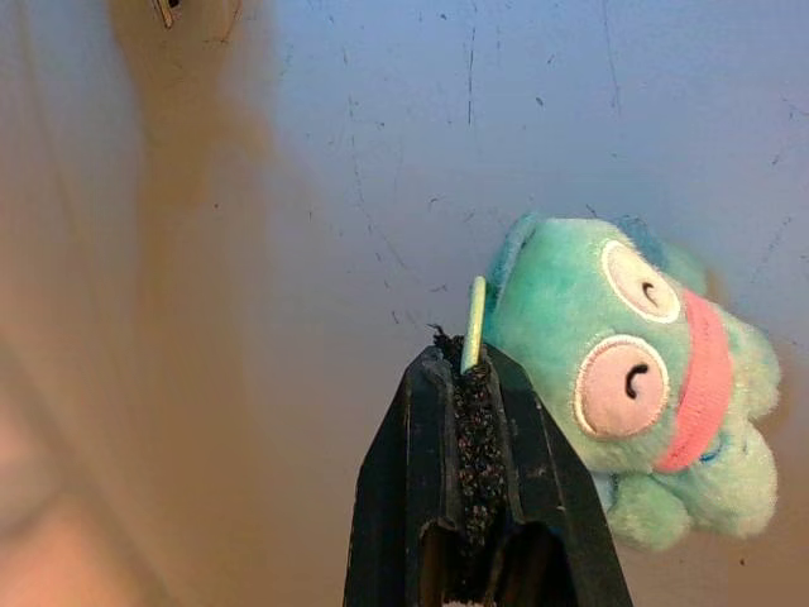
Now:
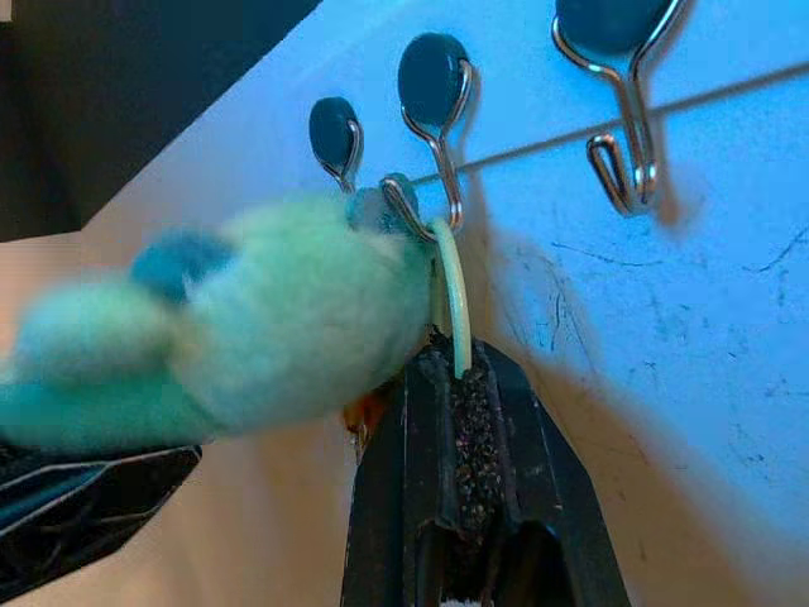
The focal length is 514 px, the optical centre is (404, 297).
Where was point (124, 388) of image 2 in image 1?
out of view
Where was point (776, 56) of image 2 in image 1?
out of view
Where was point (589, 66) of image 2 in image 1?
out of view
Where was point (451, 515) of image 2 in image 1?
on the gripper
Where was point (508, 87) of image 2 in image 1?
out of view
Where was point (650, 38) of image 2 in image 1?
out of view
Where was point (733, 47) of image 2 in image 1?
out of view
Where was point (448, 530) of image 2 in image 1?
on the gripper
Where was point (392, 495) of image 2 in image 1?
on the gripper
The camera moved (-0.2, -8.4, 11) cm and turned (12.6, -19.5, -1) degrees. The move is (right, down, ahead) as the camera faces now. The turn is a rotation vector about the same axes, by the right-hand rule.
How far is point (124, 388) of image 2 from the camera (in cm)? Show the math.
In image 1: out of view, so can't triangulate
Estimated depth ≈ 9.2 cm
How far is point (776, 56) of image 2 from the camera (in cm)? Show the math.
In image 1: out of view, so can't triangulate
Estimated depth ≈ 6.8 cm
